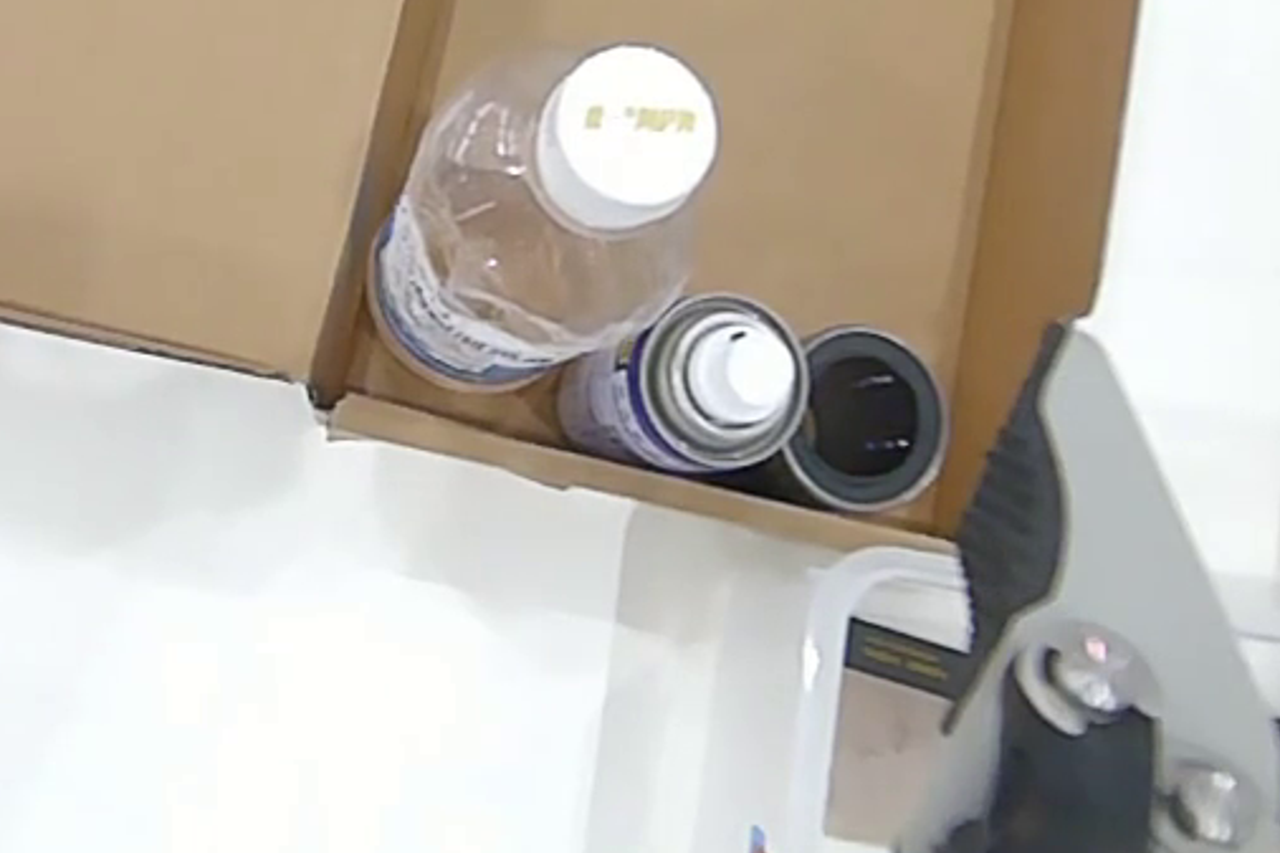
**Question:** Is the white cap located at (623,125) more than 2 centimetres wide, edge to edge?
**Answer:** yes

**Question:** Can you tell how far the spray can located at (701,393) is from the camera (centimeters)? No need to be exact.
**Answer:** 30

